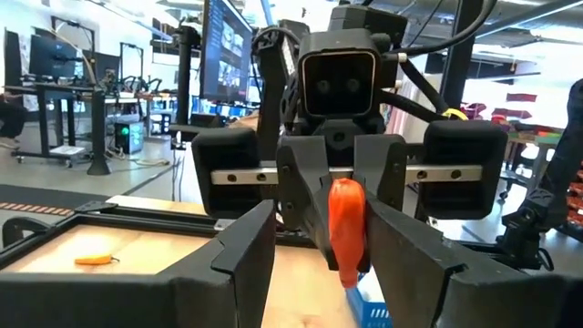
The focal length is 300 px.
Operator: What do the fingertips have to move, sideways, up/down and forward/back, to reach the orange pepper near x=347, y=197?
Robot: right 0.3 inches, up 0.5 inches and back 0.2 inches
